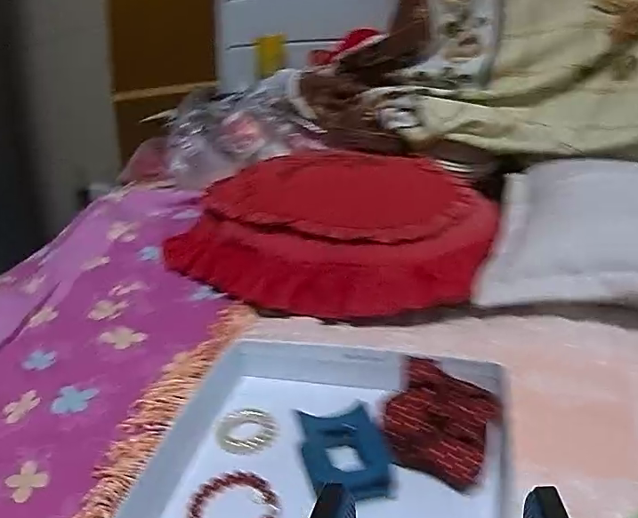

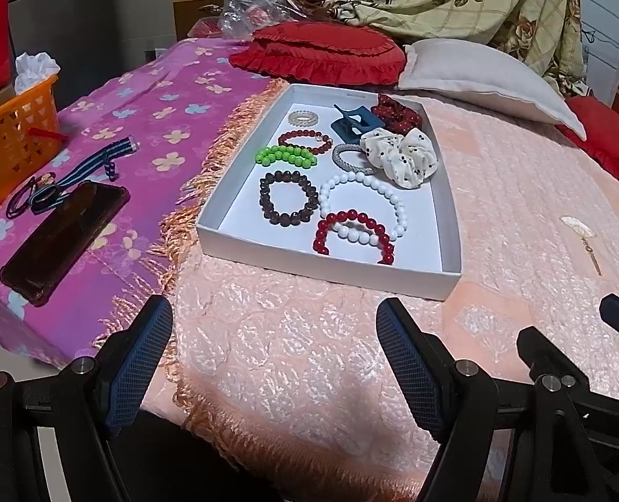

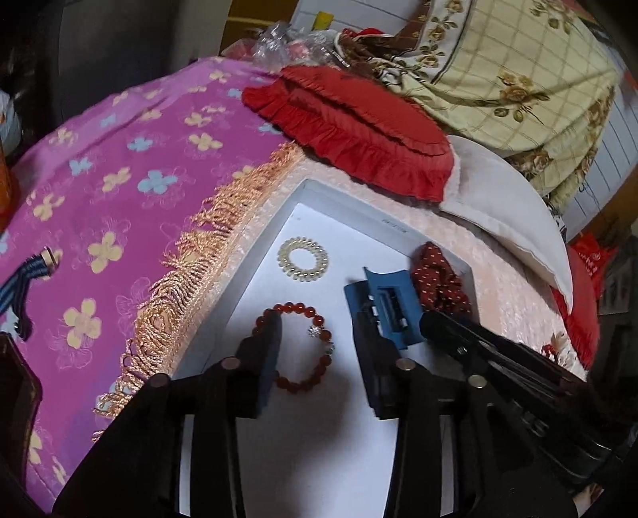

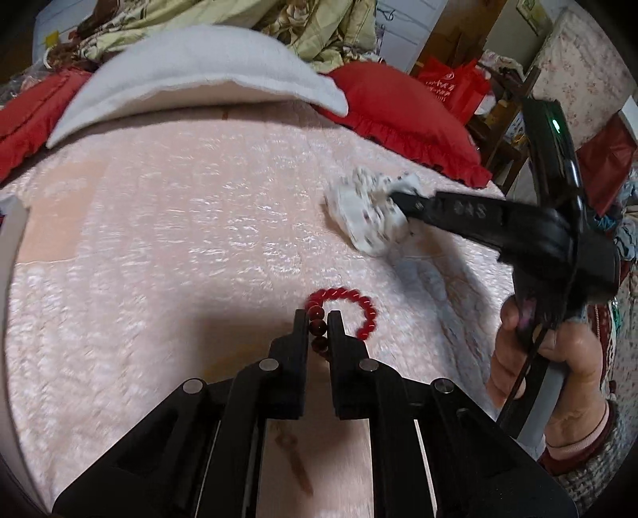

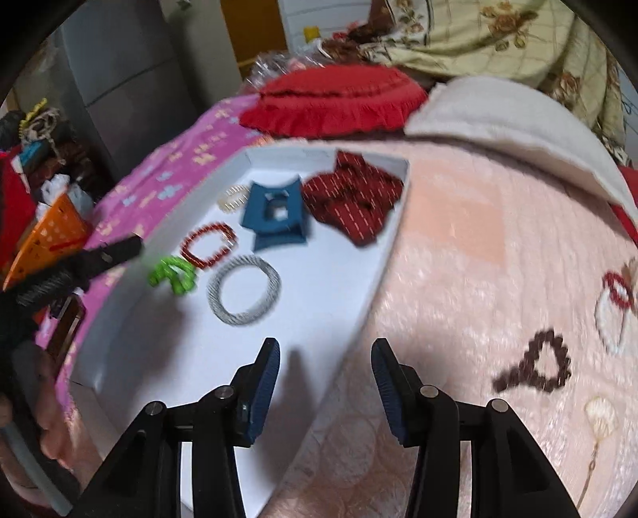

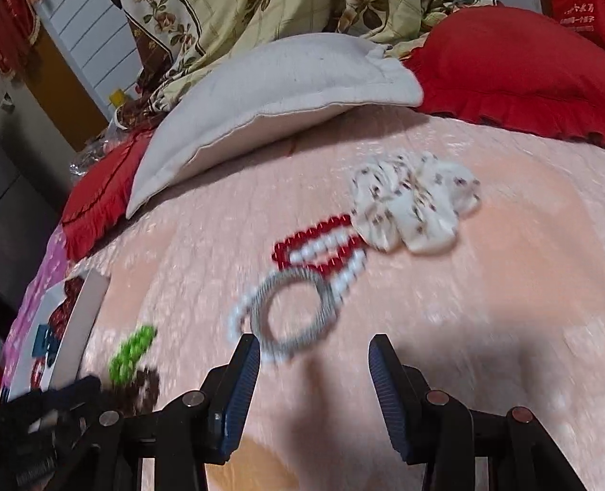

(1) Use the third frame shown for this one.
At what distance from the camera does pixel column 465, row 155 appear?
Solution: It's about 40 cm away.
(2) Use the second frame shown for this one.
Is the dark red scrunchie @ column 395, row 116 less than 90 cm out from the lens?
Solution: Yes
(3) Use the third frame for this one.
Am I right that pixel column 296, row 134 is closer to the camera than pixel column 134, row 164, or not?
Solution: No
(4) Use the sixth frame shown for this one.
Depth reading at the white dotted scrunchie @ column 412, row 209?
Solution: That's 16 cm.
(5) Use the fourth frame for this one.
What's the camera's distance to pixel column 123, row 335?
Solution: Looks like 12 cm.
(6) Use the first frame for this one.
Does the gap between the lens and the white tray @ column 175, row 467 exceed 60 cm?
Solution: No
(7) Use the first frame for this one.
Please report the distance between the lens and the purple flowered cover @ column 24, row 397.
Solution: It's roughly 44 cm from the lens.
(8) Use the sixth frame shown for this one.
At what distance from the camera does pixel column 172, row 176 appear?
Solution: 36 cm, roughly.
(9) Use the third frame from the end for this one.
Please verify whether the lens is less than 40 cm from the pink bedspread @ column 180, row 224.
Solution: Yes
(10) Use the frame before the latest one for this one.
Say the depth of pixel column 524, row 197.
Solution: I'd say 21 cm.
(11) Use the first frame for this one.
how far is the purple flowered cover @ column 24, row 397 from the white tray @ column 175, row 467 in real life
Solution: That's roughly 21 cm.
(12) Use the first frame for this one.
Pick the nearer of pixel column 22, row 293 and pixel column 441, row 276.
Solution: That would be pixel column 441, row 276.
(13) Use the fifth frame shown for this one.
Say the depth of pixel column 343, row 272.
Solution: Close to 18 cm.
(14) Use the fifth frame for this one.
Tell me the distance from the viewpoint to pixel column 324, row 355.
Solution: It's roughly 15 cm from the lens.
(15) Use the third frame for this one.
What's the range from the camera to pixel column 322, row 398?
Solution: It's roughly 15 cm from the lens.
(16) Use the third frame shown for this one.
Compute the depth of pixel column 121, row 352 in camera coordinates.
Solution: 12 cm, roughly.
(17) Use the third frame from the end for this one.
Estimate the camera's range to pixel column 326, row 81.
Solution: Its depth is about 27 cm.
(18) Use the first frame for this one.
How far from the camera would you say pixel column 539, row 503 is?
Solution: I'd estimate 10 cm.
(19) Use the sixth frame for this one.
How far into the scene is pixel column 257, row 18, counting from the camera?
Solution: Maybe 63 cm.
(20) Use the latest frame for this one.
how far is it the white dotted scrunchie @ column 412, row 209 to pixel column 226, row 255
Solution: My estimate is 17 cm.
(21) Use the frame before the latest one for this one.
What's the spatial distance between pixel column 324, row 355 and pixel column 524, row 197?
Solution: Straight line: 29 cm.
